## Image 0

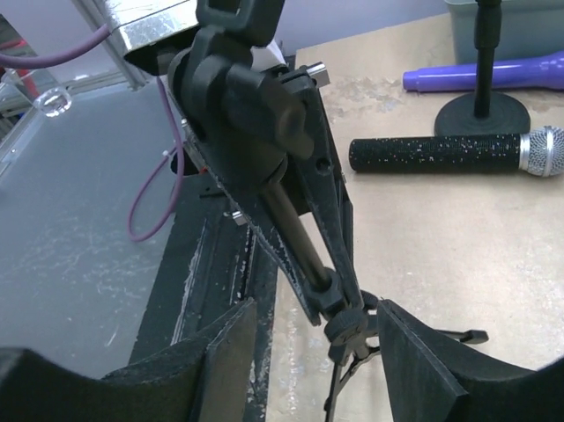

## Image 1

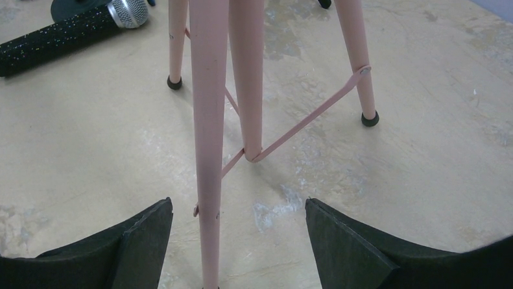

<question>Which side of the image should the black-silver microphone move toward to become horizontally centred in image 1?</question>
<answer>Right</answer>
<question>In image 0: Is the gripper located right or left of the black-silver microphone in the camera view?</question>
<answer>Left</answer>
